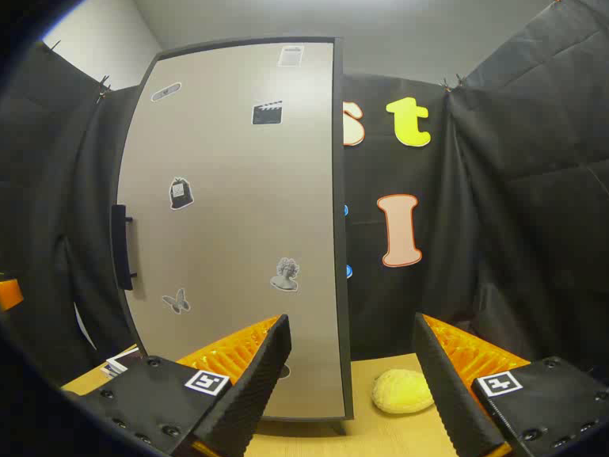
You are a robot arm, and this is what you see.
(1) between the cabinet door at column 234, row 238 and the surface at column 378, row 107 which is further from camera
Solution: The surface at column 378, row 107, I'd say.
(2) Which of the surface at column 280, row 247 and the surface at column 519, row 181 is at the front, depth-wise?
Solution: The surface at column 280, row 247, I think.
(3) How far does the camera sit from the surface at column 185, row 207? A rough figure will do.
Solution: Roughly 35 cm from the viewpoint.
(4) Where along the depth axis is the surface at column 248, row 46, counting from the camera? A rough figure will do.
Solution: It's about 34 cm away.
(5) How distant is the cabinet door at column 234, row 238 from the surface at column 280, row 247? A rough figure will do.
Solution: It comes to 7 cm.
